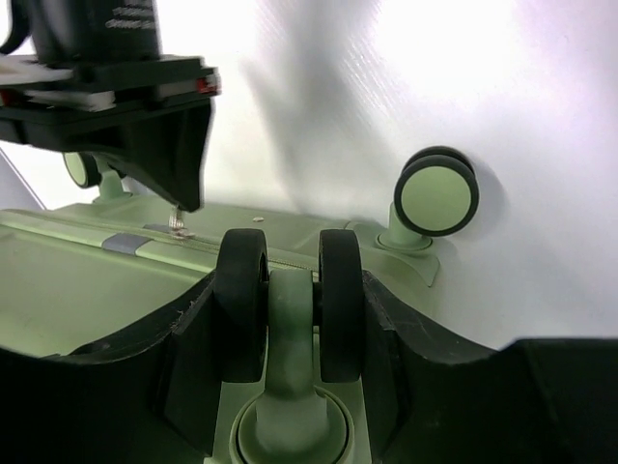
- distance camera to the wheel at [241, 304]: 11.1 centimetres
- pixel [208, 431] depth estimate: 11.0 centimetres
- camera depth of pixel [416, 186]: 25.4 centimetres
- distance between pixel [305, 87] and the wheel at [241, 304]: 24.4 centimetres
